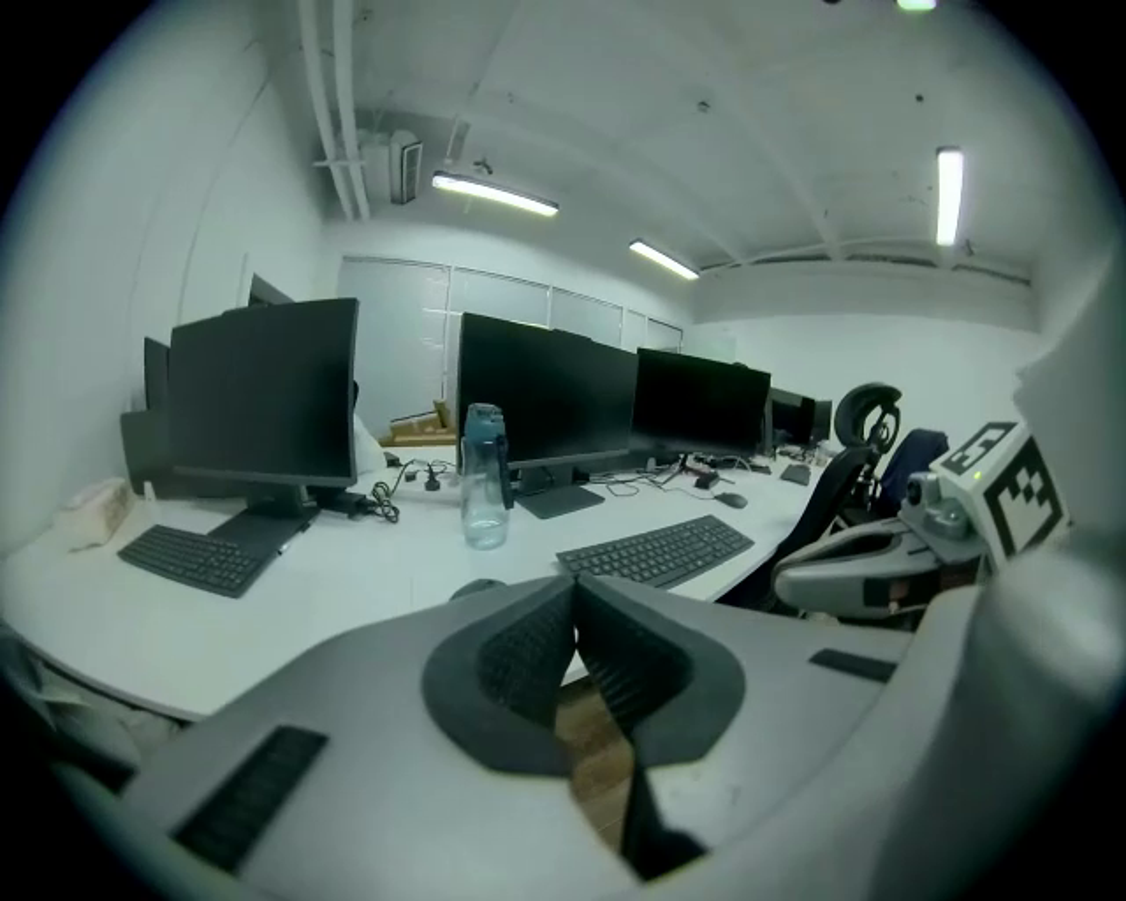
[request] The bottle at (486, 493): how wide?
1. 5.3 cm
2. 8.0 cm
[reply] 2
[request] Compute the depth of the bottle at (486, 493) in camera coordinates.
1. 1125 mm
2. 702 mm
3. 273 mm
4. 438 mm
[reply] 4
